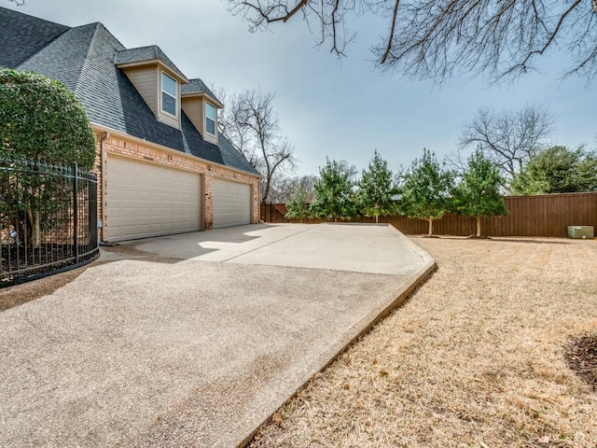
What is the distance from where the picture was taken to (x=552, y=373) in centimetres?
215

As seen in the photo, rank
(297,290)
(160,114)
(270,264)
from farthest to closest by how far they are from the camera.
(160,114)
(270,264)
(297,290)

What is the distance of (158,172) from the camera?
918cm

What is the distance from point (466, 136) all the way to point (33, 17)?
2697 cm

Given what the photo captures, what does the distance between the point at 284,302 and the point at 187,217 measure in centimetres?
823

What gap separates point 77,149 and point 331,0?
15.9 ft

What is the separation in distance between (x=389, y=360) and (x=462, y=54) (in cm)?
371

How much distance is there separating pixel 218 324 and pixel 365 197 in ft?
48.6

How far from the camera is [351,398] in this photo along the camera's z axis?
1.84 m

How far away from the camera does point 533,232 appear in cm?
1456

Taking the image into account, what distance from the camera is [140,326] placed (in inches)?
106

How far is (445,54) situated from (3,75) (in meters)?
6.29

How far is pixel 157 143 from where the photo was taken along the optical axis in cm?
876

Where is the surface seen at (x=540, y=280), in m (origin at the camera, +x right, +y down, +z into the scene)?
(3.94, 0.92, 4.88)

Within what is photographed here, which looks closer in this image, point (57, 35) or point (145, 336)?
point (145, 336)

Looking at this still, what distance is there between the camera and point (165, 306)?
10.5 ft

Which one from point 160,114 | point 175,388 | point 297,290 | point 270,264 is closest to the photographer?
point 175,388

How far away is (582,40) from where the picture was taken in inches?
134

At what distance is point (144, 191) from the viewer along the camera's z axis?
28.4 feet

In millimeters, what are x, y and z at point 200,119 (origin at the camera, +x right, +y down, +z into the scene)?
(-4105, -4377, 12477)

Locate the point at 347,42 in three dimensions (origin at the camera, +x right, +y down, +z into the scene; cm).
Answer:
(61, -227, 375)

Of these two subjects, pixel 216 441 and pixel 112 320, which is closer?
pixel 216 441
